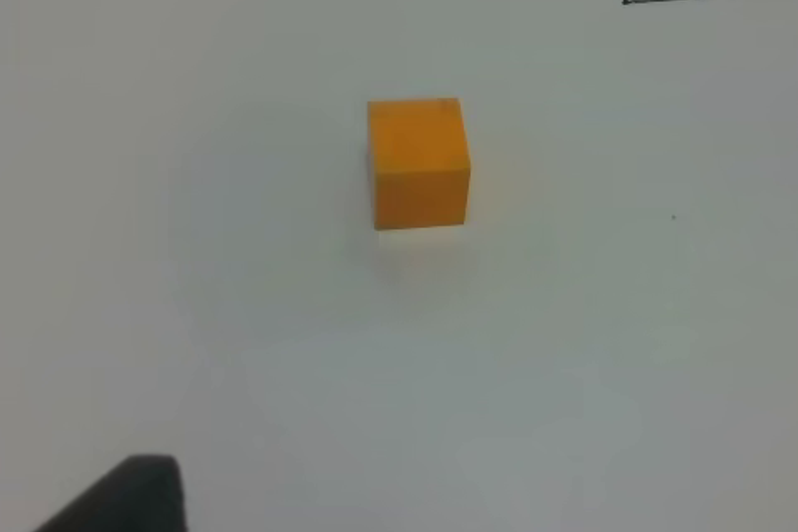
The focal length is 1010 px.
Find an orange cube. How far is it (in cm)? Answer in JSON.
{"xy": [419, 162], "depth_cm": 40.9}
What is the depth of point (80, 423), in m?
0.38
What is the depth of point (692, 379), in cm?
40.6
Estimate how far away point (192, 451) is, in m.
0.37
